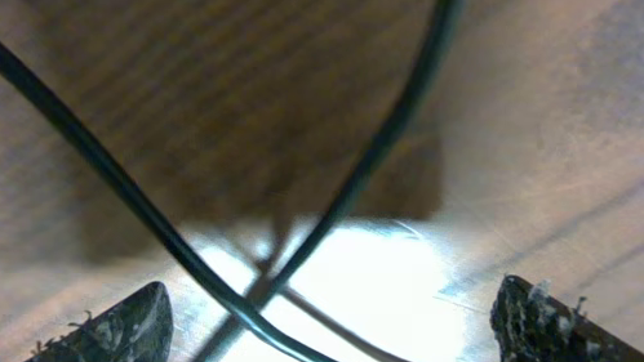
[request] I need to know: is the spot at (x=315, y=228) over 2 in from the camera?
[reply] yes
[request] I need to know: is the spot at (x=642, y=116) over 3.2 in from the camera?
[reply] yes
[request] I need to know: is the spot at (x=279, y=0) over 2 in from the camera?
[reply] yes
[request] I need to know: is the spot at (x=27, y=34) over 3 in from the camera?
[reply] yes
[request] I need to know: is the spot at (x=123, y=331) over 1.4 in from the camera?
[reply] yes
